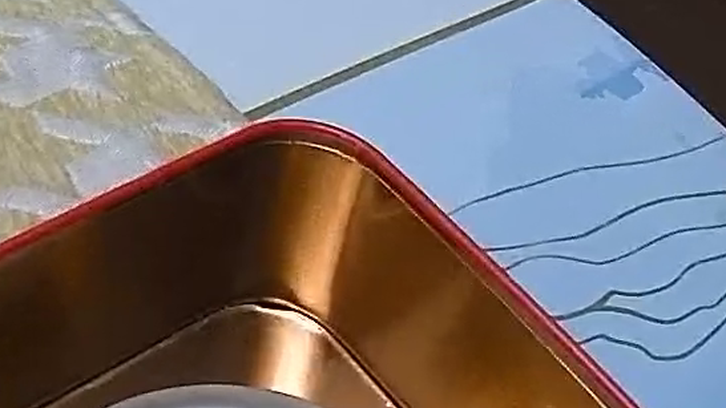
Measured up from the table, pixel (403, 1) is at 0.0 centimetres.
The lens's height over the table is 17.4 centimetres.
